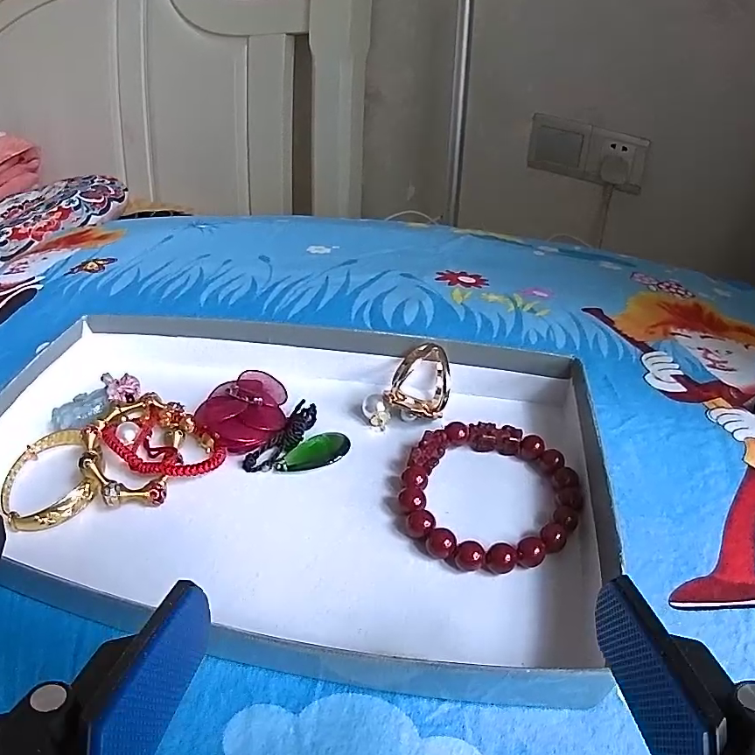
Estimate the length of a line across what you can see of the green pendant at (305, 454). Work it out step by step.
Physical size ~ 3.4 cm
Edges: (275, 465), (349, 440)
Size in pixels = sqrt((349 - 275)**2 + (465 - 440)**2) = 78 px
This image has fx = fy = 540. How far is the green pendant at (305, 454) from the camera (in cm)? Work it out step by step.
Depth = focal length * physical size / size in pixels = 540 * 3.4 / 78 = 23.5 cm
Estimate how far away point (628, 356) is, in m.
0.333
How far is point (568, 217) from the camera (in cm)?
74.4
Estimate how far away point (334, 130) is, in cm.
71.4
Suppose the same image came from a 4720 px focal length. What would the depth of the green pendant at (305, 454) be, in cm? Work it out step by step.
Depth = focal length * physical size / size in pixels = 4720 * 3.4 / 78 = 205.7 cm
